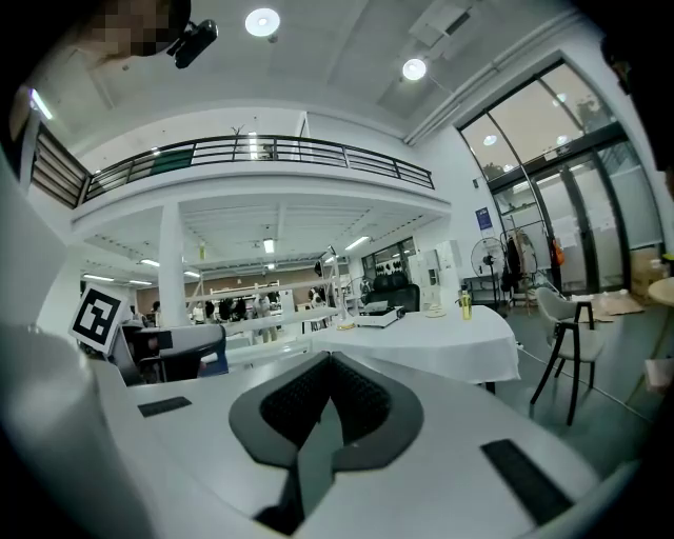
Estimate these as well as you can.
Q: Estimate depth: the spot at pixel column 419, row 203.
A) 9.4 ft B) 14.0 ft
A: A
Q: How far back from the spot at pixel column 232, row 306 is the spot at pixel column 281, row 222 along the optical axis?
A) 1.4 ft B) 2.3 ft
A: B
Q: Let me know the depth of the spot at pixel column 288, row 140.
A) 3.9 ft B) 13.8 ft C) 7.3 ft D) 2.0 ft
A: C
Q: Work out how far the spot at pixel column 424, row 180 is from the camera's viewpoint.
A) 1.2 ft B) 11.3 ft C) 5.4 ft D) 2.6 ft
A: B
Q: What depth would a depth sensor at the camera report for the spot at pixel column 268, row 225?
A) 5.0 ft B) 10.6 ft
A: B
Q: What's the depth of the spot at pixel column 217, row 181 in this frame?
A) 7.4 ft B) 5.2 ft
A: B
